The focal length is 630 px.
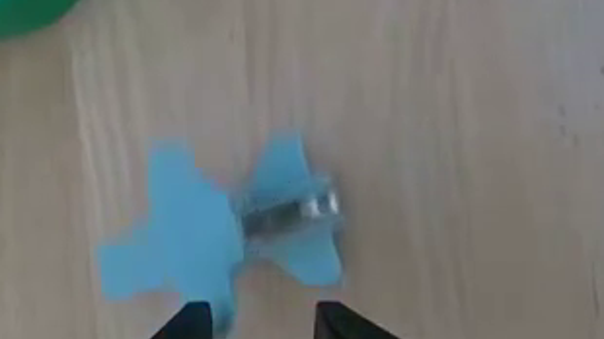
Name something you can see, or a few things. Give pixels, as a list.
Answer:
- stapler remover (225,236)

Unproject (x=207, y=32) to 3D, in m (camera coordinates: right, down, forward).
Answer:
(-0.024, -0.034, 0.157)

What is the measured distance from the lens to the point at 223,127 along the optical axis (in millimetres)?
155

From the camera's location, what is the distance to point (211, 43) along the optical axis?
0.513ft

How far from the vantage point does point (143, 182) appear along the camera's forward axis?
0.156 metres

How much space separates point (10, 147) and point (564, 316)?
0.459 feet

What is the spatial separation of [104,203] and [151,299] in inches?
1.07

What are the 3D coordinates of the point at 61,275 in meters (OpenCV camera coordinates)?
(-0.063, 0.028, 0.156)

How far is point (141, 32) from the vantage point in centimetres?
15.8

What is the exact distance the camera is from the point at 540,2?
5.88 inches

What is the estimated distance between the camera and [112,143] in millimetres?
157

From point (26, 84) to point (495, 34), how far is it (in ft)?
0.380

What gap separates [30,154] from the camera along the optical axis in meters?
0.159

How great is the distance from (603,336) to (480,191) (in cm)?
3.9

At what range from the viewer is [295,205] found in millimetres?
141
